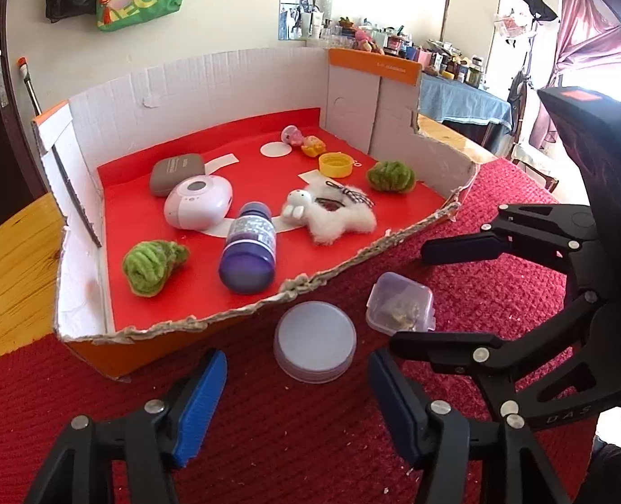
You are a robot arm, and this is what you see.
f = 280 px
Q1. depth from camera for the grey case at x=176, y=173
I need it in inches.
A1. The camera is 7.6 inches from the grey case at x=176, y=173.

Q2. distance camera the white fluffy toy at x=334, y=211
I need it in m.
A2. Estimated at 0.170 meters.

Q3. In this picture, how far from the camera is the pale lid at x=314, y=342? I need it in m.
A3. Maybe 0.116 meters.

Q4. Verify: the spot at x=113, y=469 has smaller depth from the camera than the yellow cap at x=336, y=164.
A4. Yes.

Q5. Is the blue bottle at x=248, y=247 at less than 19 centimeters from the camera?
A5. Yes.

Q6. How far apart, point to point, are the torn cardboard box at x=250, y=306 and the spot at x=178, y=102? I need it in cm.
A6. roughly 22.2 centimeters

